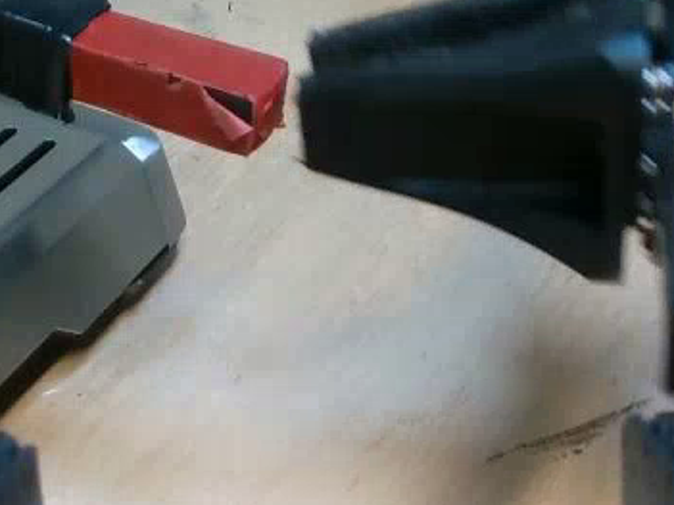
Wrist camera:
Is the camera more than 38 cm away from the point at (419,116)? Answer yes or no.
No.
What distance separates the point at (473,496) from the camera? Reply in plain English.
Along the camera's viewing axis, the point at (473,496) is 35.9 cm out.
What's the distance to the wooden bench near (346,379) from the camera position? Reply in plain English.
Measured from the camera, the wooden bench near (346,379) is 39.5 cm away.
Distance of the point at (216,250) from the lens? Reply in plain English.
Seen from the camera, the point at (216,250) lies at a depth of 44.4 cm.
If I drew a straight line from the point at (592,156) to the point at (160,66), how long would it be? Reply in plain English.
The point at (160,66) lies at a distance from the point at (592,156) of about 9.3 cm.
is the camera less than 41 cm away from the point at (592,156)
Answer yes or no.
Yes.
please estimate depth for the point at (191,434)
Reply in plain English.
Relative to the camera, the point at (191,434) sits at a depth of 37.0 cm.
